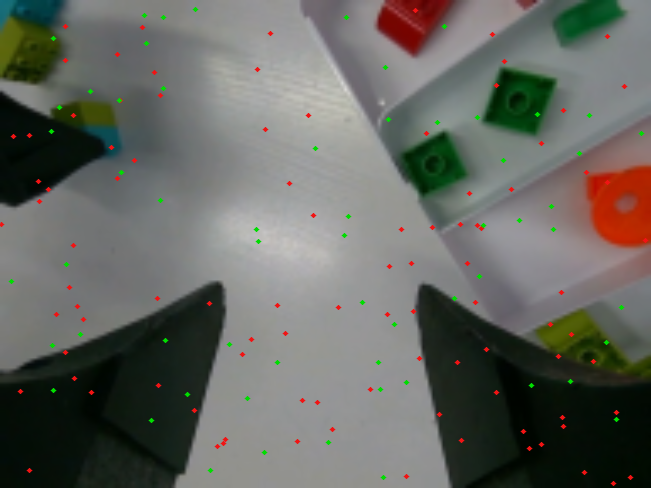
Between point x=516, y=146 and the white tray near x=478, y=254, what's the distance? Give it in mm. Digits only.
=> 74
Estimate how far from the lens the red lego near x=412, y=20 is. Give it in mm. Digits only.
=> 241
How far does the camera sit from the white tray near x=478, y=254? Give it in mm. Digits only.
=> 274
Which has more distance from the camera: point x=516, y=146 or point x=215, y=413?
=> point x=215, y=413
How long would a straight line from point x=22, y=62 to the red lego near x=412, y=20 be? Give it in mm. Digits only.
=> 315
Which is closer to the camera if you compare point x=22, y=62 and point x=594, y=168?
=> point x=594, y=168
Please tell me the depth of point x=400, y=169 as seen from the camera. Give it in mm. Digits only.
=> 257
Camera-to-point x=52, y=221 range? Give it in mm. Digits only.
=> 382
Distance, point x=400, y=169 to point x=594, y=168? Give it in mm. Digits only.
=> 118
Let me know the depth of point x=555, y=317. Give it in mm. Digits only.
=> 242
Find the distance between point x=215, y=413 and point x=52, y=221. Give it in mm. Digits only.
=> 243
